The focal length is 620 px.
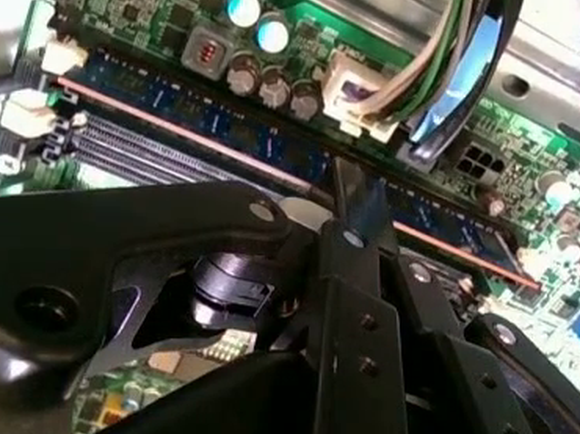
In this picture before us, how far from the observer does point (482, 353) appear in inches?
3.79

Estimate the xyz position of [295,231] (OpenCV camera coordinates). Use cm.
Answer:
(0.1, 0.3, 12.0)

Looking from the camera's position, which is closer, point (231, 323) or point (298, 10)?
point (231, 323)

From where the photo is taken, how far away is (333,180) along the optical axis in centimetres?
14.7

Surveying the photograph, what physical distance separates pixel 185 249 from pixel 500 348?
59 mm

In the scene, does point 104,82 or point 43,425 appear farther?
point 104,82

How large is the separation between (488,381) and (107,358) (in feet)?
0.19

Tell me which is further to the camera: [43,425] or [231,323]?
[231,323]

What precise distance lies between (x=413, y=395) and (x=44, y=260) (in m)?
0.06

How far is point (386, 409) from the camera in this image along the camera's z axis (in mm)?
75

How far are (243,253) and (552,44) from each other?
0.413 feet

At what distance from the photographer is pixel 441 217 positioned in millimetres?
176

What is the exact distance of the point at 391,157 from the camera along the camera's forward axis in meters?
0.18

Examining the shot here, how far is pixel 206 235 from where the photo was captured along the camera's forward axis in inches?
3.88

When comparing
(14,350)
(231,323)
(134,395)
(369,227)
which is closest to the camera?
(14,350)

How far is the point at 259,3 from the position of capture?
153 millimetres

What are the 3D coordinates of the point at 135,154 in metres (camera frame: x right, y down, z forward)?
(-0.043, -0.018, 0.178)

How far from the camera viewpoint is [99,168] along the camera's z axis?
0.589ft

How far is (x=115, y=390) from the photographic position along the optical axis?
8.98 inches

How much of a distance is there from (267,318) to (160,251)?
0.094ft

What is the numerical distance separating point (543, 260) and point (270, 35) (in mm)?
115

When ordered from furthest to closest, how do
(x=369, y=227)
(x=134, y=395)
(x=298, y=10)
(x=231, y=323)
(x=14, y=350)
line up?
(x=134, y=395) > (x=298, y=10) > (x=369, y=227) > (x=231, y=323) > (x=14, y=350)

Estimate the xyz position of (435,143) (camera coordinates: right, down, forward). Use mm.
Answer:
(36, -18, 154)
